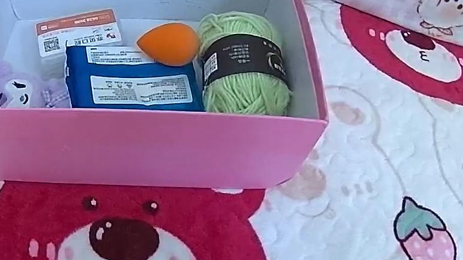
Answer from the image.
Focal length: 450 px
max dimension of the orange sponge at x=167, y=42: 56 mm
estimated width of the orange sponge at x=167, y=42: 39 mm
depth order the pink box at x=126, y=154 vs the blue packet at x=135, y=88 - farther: the blue packet
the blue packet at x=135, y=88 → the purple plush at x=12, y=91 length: 109 mm
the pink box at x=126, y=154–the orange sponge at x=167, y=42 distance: 120 mm
